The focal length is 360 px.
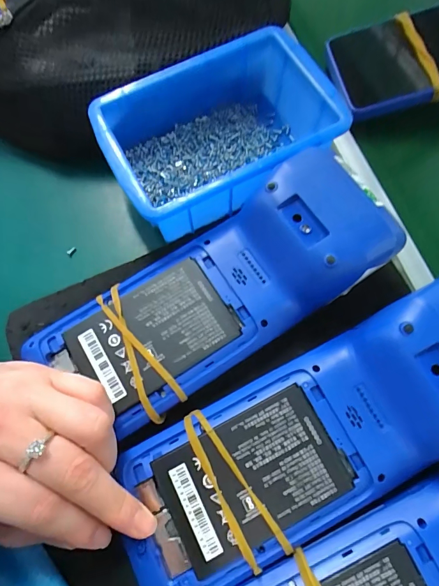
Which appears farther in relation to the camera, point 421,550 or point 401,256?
point 401,256

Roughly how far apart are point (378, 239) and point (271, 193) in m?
0.064

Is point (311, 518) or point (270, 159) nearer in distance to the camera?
point (311, 518)

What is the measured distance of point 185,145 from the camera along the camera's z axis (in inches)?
10.77

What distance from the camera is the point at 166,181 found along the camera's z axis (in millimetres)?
263

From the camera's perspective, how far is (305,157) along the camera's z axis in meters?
0.212

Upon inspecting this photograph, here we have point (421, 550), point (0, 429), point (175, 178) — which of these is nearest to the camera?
point (0, 429)

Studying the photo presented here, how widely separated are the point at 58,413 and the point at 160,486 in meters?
0.066

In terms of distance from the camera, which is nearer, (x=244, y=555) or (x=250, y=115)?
(x=244, y=555)

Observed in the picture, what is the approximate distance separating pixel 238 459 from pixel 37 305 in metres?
0.159

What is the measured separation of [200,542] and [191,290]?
13.1 cm

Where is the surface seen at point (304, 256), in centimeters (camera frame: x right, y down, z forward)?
(4.6, -1.9, 19.5)

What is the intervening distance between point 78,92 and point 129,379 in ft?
0.628

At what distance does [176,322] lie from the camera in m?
0.212

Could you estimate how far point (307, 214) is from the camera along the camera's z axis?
7.89 inches

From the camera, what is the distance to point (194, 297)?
21.7 centimetres

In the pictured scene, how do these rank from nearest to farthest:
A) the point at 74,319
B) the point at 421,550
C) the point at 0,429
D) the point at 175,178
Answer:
the point at 0,429
the point at 421,550
the point at 74,319
the point at 175,178

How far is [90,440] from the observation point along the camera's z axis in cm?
16.6

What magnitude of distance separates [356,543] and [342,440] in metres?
0.048

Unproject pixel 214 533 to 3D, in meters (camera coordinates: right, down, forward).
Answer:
(-0.002, 0.120, 0.180)

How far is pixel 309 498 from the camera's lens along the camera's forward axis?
0.183 metres

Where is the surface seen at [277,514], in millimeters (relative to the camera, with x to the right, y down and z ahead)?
(29, 111, 181)

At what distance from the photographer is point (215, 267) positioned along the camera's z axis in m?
0.223
